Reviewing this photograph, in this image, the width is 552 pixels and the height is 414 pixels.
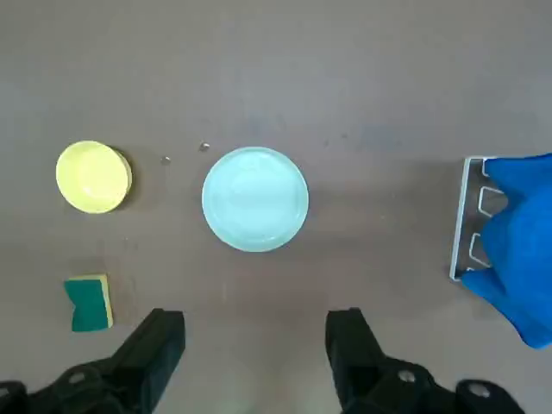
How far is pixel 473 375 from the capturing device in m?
0.666

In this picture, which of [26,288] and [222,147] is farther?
[26,288]

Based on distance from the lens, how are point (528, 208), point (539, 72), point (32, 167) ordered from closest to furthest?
point (528, 208)
point (539, 72)
point (32, 167)

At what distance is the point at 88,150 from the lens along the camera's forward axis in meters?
0.560

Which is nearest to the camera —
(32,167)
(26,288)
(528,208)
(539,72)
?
(528,208)

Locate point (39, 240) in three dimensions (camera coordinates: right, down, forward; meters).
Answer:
(-0.446, 0.055, 0.615)

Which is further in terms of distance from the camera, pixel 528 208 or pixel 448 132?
pixel 448 132

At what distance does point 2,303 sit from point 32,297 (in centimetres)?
6.1

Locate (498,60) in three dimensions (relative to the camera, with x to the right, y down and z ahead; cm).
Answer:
(36.1, -24.6, 54.2)

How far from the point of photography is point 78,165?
1.875ft

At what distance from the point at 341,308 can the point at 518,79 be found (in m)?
0.498

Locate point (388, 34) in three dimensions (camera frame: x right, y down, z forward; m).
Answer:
(0.178, -0.286, 0.535)

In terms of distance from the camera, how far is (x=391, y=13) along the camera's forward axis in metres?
0.529

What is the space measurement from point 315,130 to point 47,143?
46.7 cm

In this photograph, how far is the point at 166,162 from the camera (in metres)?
0.583

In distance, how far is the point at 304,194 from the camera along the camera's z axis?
0.575 m

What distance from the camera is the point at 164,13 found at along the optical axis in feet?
1.748

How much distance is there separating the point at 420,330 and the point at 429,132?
0.377 m

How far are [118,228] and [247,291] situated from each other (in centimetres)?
26.4

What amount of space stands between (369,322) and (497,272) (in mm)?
246

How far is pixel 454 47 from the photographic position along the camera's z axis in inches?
21.20

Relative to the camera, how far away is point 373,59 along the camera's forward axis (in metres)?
0.544

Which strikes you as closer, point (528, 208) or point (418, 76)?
point (528, 208)
